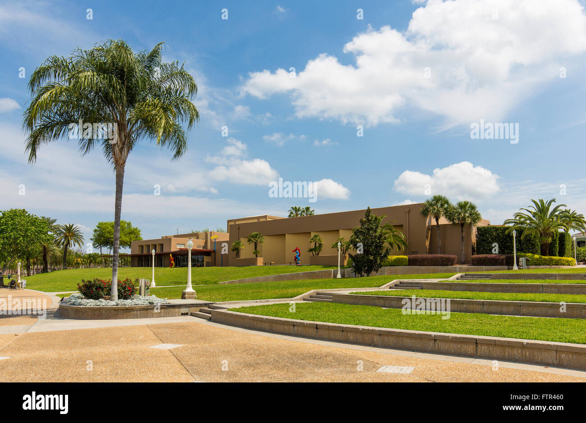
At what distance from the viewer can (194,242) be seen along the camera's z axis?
70.6m

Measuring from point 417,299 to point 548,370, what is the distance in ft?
26.3

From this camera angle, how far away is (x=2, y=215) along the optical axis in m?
49.8

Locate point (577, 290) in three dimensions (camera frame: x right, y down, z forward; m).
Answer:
(10.48, 2.92, 14.62)

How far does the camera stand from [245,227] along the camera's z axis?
5856 centimetres

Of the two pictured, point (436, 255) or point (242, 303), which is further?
point (436, 255)

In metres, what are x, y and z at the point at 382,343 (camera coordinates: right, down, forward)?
(1.91, 2.81, 8.48)

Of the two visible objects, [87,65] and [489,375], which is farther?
[87,65]

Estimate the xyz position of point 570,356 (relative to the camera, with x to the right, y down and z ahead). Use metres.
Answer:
(4.49, 2.34, 6.42)

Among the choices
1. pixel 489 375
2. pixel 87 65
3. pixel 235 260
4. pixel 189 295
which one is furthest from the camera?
pixel 235 260

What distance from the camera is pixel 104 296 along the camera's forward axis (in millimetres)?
15281

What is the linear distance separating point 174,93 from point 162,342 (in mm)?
10481

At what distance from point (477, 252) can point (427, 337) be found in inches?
1292

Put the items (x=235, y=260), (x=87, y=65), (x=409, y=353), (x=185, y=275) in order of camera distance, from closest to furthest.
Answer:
(x=409, y=353) → (x=87, y=65) → (x=185, y=275) → (x=235, y=260)

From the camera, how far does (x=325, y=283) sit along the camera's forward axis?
26.2m

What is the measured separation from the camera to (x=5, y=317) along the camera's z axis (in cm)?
1420

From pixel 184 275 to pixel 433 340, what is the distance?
1463 inches

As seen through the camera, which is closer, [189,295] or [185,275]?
[189,295]

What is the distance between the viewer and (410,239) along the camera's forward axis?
4056 centimetres

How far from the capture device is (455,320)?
10.3 metres

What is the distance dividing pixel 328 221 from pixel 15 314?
35.9m

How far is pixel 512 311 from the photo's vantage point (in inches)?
469

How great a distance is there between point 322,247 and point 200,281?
52.3 ft
